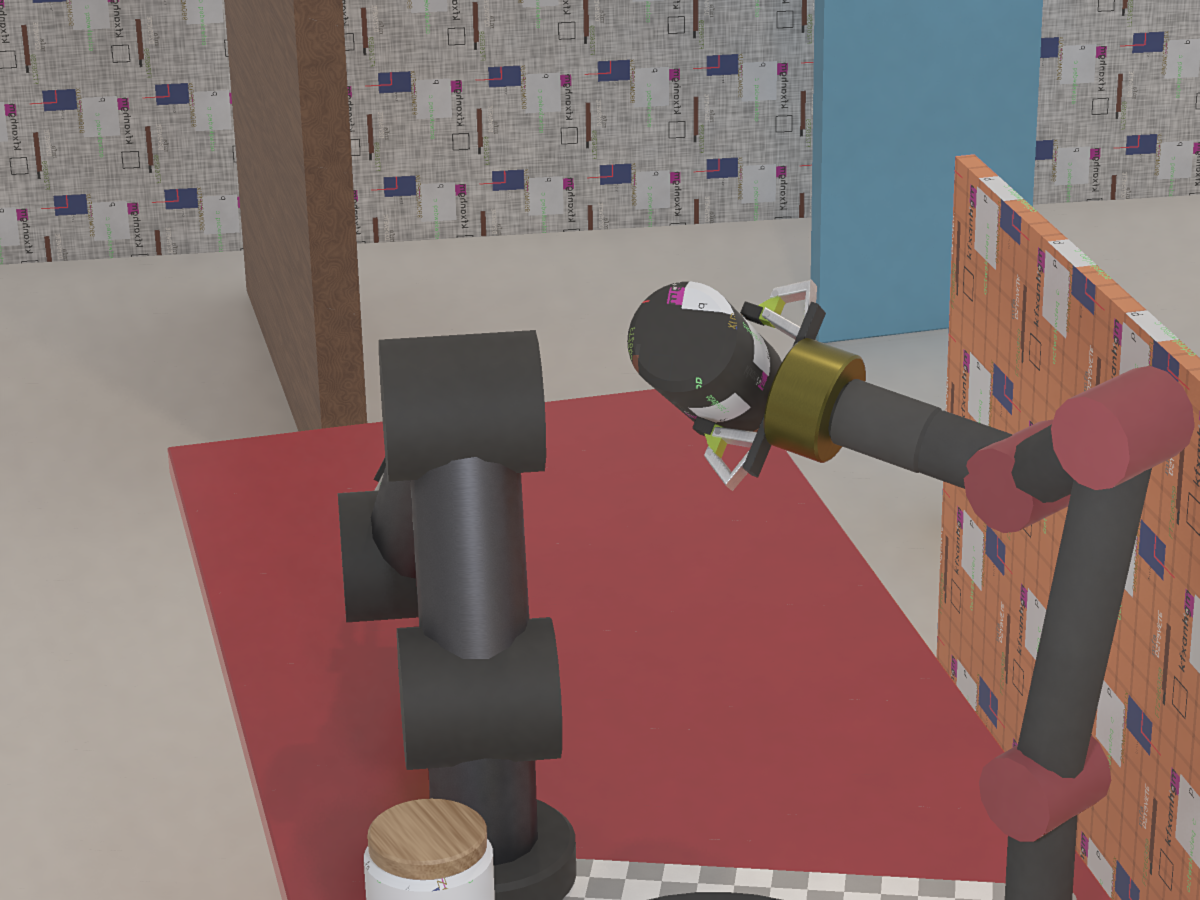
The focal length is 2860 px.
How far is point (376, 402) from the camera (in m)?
4.286
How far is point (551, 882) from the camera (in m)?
2.000
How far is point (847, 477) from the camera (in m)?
4.026
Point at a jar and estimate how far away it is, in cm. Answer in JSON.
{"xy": [429, 853], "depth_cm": 184.7}
